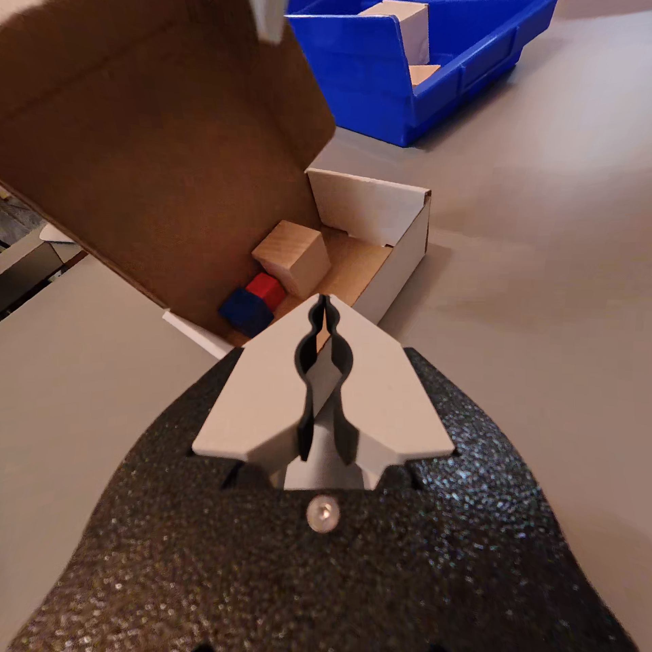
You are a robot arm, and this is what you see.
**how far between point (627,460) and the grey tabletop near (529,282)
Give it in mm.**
107 mm

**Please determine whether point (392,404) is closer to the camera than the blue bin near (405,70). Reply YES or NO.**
YES

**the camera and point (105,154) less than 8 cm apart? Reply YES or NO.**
NO

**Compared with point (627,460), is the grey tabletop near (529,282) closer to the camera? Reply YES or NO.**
NO

